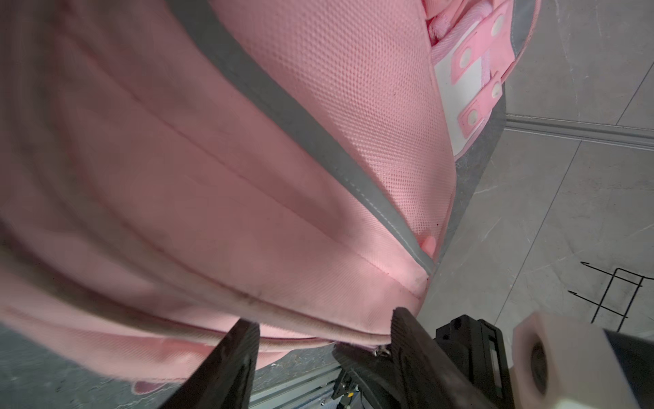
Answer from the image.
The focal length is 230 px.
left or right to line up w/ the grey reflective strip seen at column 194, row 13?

left

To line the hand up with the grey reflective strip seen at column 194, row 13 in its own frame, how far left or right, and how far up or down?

left: 3.2 cm, then up: 10.0 cm

